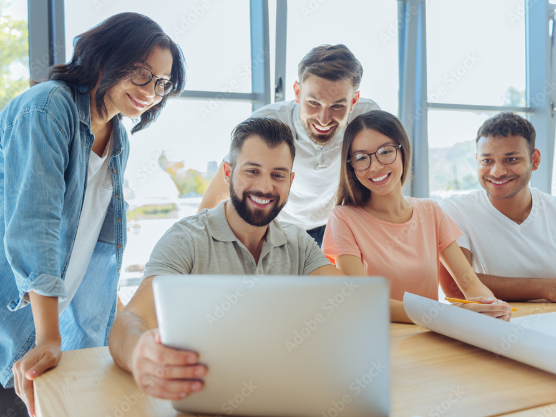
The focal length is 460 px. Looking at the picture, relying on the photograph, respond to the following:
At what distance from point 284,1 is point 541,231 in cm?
220

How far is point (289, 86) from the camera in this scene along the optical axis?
3.30m

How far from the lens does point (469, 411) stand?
757 millimetres

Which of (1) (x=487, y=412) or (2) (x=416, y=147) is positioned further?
(2) (x=416, y=147)

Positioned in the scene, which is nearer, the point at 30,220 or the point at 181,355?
the point at 181,355

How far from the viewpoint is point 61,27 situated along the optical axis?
2526 mm

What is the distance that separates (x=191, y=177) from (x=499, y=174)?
1.93m

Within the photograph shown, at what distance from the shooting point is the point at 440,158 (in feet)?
13.3

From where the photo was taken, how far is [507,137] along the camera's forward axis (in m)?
1.96

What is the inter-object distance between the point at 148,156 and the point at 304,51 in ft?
4.53

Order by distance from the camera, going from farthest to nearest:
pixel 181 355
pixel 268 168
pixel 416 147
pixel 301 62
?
1. pixel 416 147
2. pixel 301 62
3. pixel 268 168
4. pixel 181 355

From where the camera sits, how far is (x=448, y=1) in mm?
3902

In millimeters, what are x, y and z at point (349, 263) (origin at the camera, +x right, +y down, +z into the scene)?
(246, 191, 1598)

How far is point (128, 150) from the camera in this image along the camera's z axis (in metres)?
1.64

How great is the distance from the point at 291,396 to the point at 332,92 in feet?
4.75

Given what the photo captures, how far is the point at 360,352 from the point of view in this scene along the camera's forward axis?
0.68 m

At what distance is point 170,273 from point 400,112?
308 centimetres

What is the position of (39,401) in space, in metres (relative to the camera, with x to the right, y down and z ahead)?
(-0.43, 0.35, 0.83)

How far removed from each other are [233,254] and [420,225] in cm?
78

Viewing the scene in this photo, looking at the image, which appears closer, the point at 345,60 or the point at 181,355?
the point at 181,355

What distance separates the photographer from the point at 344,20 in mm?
3552

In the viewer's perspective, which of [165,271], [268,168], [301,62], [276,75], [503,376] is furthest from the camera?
[276,75]

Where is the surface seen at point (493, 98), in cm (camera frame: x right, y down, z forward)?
(195, -100, 420)
